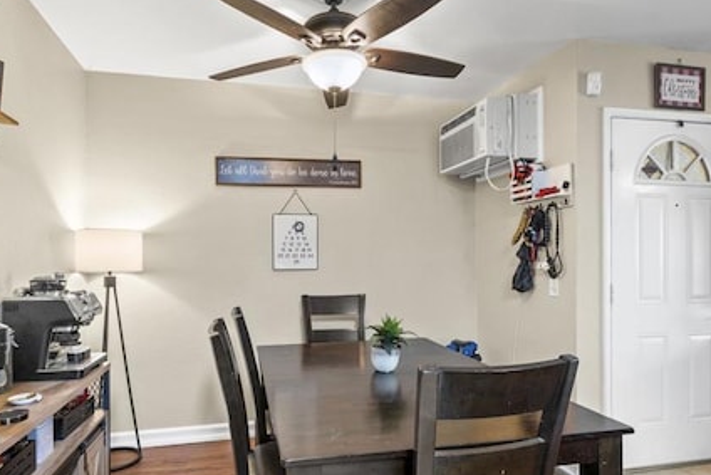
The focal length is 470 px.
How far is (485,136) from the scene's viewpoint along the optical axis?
328 centimetres

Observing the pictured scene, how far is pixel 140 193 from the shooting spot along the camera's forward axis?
11.0ft

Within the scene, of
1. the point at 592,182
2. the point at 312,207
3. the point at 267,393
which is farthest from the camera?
the point at 312,207

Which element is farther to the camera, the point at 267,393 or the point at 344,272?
the point at 344,272

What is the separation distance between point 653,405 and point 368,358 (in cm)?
193

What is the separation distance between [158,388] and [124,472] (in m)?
0.62

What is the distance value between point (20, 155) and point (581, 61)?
3.20 m

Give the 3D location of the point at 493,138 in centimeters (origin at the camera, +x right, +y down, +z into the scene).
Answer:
(92, -66, 329)

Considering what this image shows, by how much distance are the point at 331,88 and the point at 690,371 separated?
2.89 meters

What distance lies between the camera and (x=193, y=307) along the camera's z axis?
11.1 feet

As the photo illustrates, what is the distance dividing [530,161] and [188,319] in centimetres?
267

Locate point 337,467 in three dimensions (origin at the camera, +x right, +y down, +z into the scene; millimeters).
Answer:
(-51, 618, 1221)

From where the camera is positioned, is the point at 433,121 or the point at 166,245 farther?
the point at 433,121

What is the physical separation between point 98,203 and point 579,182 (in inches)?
126

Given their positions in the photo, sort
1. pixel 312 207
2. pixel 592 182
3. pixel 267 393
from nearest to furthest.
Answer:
pixel 267 393 < pixel 592 182 < pixel 312 207

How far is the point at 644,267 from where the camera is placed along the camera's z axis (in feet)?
9.98

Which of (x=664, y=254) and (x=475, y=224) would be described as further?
(x=475, y=224)

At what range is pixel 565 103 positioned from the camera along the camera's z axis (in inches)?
121

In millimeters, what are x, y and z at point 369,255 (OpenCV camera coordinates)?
(102, 159, 3818)

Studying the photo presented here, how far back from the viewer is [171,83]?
3448 millimetres

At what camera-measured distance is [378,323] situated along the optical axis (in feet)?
12.5

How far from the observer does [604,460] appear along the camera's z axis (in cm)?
143

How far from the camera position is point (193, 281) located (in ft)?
11.2
